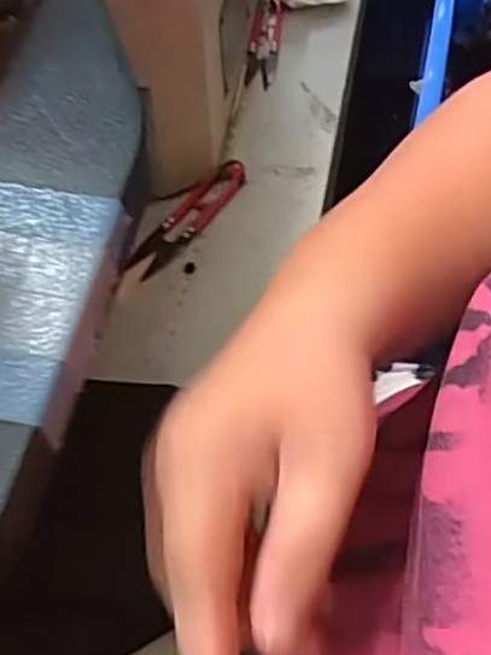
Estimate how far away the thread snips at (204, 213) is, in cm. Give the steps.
Edge pixels: (245, 167), (141, 279)
Real size ≈ 9.6 cm
Size in pixels = sqrt((245 - 141)^2 + (279 - 167)^2) = 153 px
Focal length ≈ 750 px
Depth = focal length * real size / size in pixels = 750 * 9.6 / 153 = 47.1 cm
